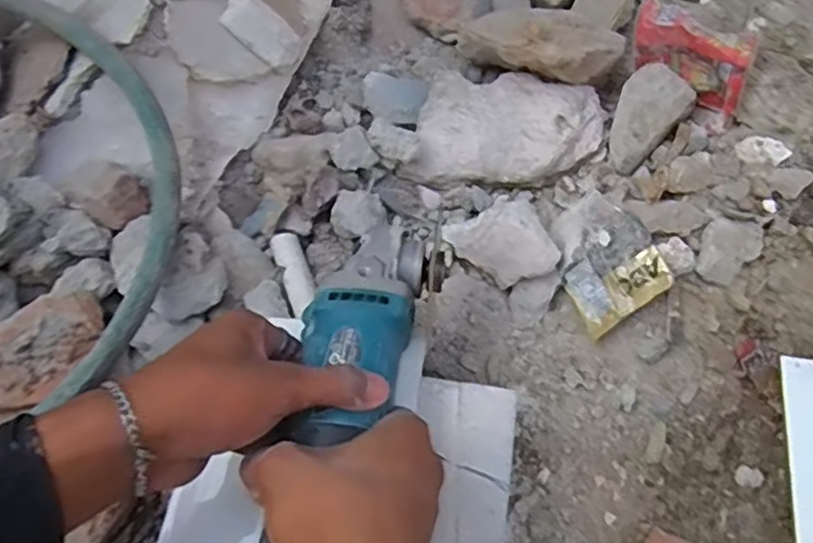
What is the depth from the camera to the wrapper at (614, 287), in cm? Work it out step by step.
Edge pixels: (577, 311), (659, 252)
True size across the view ≈ 8.1 cm
Apparent size = √((659 − 577)² + (311 − 252)²) = 101 px
Focal length ≈ 660 px
Distance = focal length × true size / apparent size = 660 × 8.1 / 101 = 52.9 cm
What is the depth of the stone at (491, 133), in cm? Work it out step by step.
Edge pixels: (416, 125), (604, 132)
True size across the view ≈ 16.9 cm
Apparent size = √((604 − 416)² + (132 − 125)²) = 188 px
Distance = focal length × true size / apparent size = 660 × 16.9 / 188 = 59.3 cm
